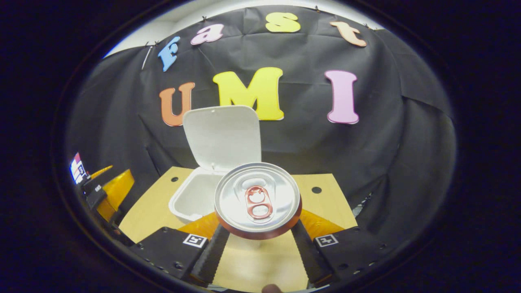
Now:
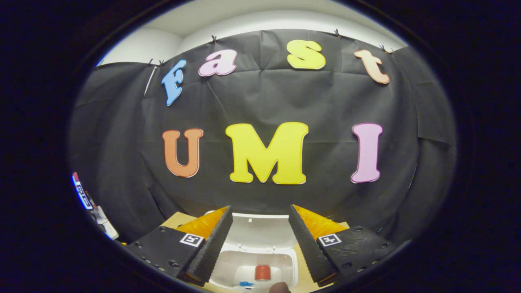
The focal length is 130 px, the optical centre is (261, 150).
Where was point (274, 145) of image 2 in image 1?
[253, 85]
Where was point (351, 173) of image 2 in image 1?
[327, 112]
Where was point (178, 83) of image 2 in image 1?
[173, 53]
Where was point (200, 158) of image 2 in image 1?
[192, 105]
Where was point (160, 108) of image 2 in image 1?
[157, 75]
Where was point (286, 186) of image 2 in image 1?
[266, 122]
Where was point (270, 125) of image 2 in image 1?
[249, 71]
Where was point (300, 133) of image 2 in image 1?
[275, 75]
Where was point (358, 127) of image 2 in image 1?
[331, 73]
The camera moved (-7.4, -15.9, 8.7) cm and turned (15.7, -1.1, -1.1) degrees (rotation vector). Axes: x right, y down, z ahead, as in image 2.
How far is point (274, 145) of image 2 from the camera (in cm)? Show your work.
Same point in image 1: (253, 85)
Lens distortion: too large to triangulate
Depth by eye ≈ 52.9 cm
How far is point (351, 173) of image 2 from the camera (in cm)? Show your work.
Same point in image 1: (327, 112)
Lens distortion: too large to triangulate
Depth by eye ≈ 45.9 cm
